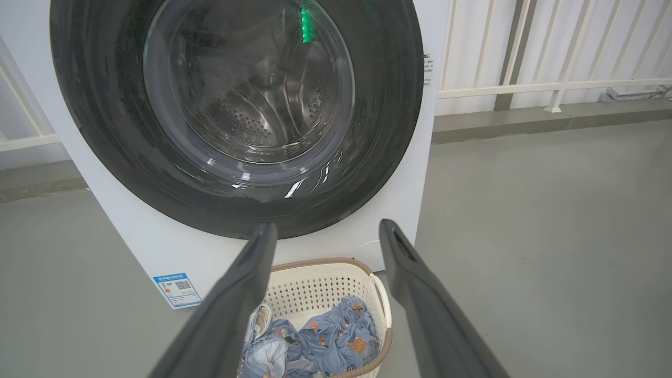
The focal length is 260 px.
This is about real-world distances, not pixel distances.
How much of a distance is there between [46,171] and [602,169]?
2484mm

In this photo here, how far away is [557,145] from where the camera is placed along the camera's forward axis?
1231mm

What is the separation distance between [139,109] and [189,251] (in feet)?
0.906

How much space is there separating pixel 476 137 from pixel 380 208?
110.3 cm

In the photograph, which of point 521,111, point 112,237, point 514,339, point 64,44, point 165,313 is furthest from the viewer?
point 521,111

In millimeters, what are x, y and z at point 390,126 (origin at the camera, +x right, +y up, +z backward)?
(84, 89, -398)

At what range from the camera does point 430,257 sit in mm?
690

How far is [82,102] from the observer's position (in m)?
0.318

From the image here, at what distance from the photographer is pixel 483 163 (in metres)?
1.129

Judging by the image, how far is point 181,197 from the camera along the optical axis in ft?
1.350

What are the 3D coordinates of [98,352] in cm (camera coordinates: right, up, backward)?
(-49.9, -35.2, -51.5)

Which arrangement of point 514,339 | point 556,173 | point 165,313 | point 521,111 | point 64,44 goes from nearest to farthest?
point 64,44 → point 514,339 → point 165,313 → point 556,173 → point 521,111

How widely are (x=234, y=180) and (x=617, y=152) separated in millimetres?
1613

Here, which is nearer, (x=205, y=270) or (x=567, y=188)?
(x=205, y=270)

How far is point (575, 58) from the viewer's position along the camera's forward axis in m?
1.323

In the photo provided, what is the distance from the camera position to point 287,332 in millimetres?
494

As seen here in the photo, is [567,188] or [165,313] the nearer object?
[165,313]

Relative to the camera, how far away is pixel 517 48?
51.89 inches

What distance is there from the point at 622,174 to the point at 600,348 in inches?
34.56

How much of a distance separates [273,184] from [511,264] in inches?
24.61

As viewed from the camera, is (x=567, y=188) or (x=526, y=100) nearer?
(x=567, y=188)

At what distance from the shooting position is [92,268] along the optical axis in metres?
0.723

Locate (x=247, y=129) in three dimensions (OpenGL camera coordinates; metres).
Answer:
(-0.156, 0.096, -0.455)
